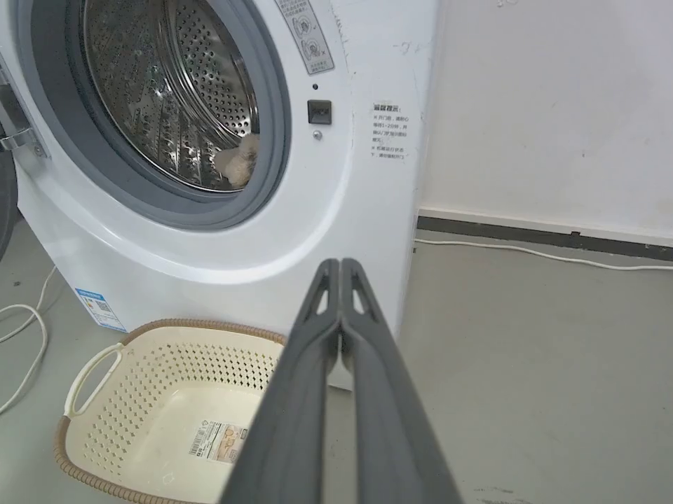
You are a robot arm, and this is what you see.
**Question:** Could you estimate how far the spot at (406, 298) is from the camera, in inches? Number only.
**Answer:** 30.7

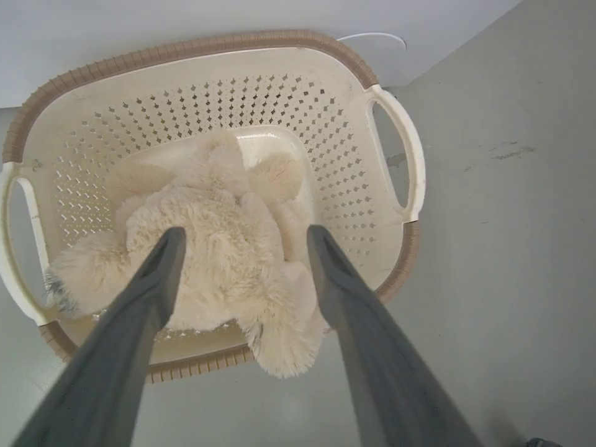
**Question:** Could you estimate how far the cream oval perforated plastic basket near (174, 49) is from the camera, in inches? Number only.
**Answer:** 8.5

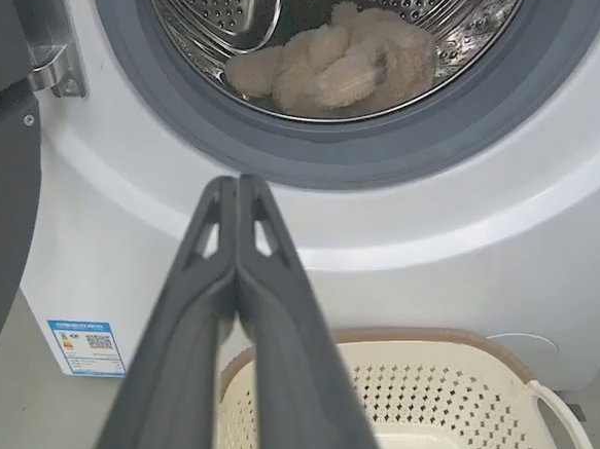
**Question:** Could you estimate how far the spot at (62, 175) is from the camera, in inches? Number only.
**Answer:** 15.3

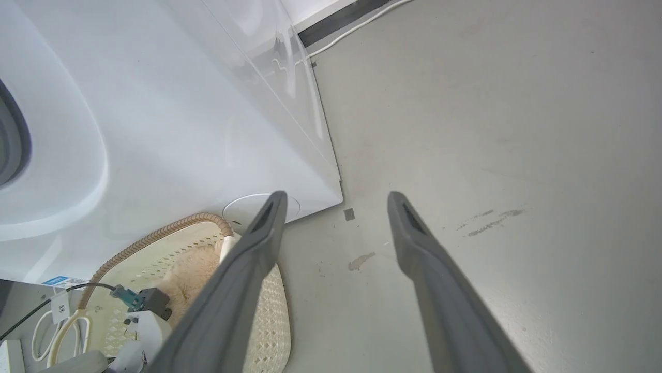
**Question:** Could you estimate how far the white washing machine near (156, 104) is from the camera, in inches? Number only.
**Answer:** 8.1

